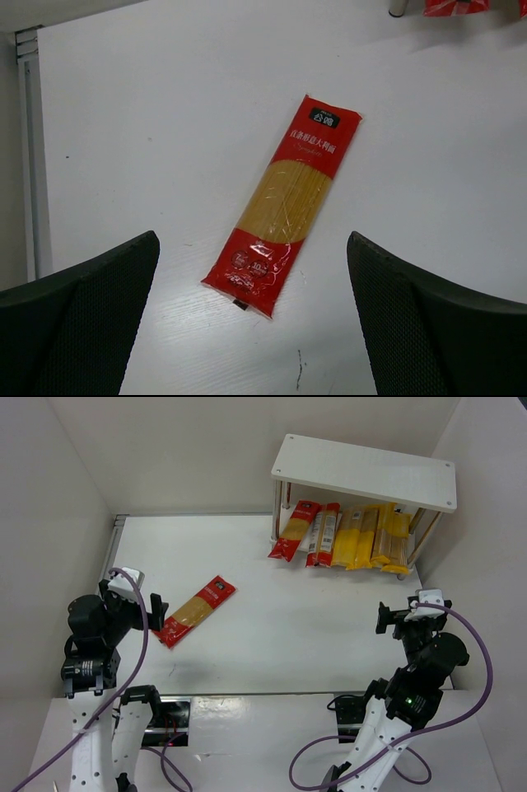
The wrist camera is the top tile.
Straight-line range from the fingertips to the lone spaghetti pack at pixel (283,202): 241 mm.
